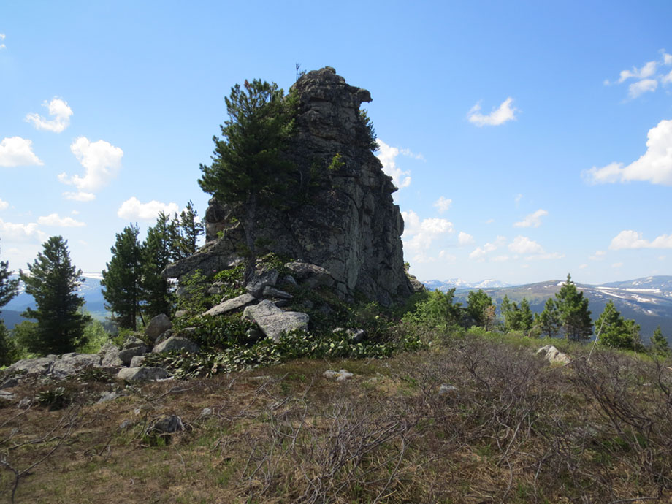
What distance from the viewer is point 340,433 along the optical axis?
140 inches

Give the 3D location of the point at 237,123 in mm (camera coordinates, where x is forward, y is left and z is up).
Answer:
(18627, 5401, 7057)

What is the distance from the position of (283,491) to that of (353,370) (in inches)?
231

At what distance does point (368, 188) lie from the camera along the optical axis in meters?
27.3

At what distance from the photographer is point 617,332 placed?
32101 millimetres

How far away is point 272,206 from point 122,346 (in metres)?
11.1

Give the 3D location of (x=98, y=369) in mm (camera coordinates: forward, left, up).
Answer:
(9337, 6526, -3222)

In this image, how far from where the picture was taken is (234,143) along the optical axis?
18.3 m

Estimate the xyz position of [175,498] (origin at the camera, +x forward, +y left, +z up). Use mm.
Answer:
(3587, 1696, -2606)

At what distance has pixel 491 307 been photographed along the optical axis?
42.1 metres

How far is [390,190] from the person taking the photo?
32.2 meters

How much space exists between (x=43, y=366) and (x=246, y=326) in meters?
6.77

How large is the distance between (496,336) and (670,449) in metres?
12.2

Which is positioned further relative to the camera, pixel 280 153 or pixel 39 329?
pixel 39 329

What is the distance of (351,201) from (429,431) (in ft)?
66.2

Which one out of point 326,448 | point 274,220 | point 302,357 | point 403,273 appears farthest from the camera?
point 403,273

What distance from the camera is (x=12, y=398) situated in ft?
23.8

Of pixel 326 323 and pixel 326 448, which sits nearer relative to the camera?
pixel 326 448

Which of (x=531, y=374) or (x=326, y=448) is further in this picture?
(x=531, y=374)

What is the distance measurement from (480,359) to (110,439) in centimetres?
612

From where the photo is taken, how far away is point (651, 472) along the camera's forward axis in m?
3.33

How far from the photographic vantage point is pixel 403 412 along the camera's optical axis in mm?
4309

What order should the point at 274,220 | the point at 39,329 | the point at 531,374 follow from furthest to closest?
the point at 39,329 → the point at 274,220 → the point at 531,374
